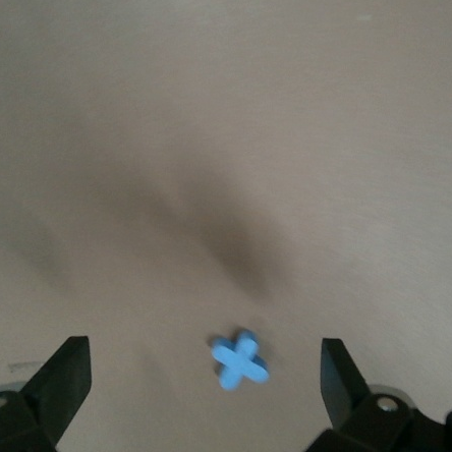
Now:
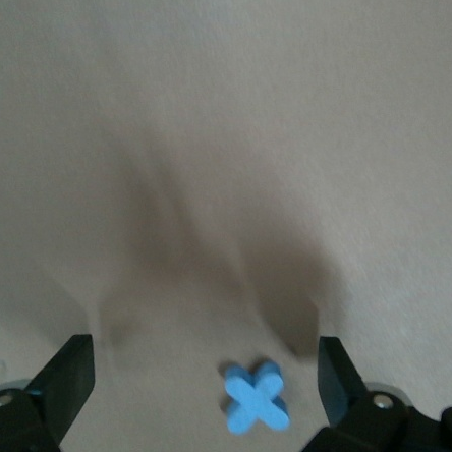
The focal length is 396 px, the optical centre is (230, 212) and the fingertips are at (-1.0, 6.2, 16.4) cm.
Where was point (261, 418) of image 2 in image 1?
[245, 374]
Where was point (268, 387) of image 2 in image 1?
[245, 349]
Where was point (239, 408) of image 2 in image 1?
[227, 369]
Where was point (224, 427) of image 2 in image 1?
[218, 385]
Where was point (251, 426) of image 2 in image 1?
[239, 381]
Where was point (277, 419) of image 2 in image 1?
[258, 374]
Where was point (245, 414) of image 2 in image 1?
[232, 373]
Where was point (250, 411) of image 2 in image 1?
[236, 370]
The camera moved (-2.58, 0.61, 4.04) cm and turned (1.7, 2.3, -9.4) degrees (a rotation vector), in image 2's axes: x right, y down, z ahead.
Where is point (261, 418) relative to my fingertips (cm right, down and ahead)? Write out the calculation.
Match in image 1: (245, 374)
Lens distortion: small
Without the rotation = (245, 374) rotated by (-1.7, -2.3, 9.4) degrees = (201, 387)
Disparity in x = 201 - 261 = -60 px
Pixels from centre = 201 - 230 = -29 px
Depth = (focal length * move right - pixels from centre * move ahead) / disparity = (396 * (-2.58) - (-29) * 4.04) / (-60) = (-1021.68 - (-117.16)) / (-60) = -904.52 / (-60) = 15.1 cm
Right of the camera = (x - centre x) * depth / focal length = (261 - 230) * 15.1 / 396 = 1.2 cm
Down from the camera = (y - centre y) * depth / focal length = (418 - 212) * 15.1 / 396 = 7.9 cm
From the fingertips = (right, down, depth) - fingertips = (1.2, 7.9, 15.1) - (-1.0, 6.2, 16.4) = (2.2, 1.7, -1.3) cm
Between the fingers? maybe
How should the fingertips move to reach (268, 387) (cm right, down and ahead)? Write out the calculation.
Match in image 1: (245, 349)
Lens distortion: small
Without the rotation = (245, 349) rotated by (-1.7, -2.3, 9.4) degrees = (205, 362)
Disparity in x = 205 - 268 = -63 px
Pixels from centre = 205 - 230 = -25 px
Depth = (focal length * move right - pixels from centre * move ahead) / disparity = (396 * (-2.58) - (-25) * 4.04) / (-63) = (-1021.68 - (-101)) / (-63) = -920.68 / (-63) = 14.6 cm
Right of the camera = (x - centre x) * depth / focal length = (268 - 230) * 14.6 / 396 = 1.4 cm
Down from the camera = (y - centre y) * depth / focal length = (387 - 212) * 14.6 / 396 = 6.5 cm
From the fingertips = (right, down, depth) - fingertips = (1.4, 6.5, 14.6) - (-1.0, 6.2, 16.4) = (2.4, 0.3, -1.8) cm
Between the fingers? maybe
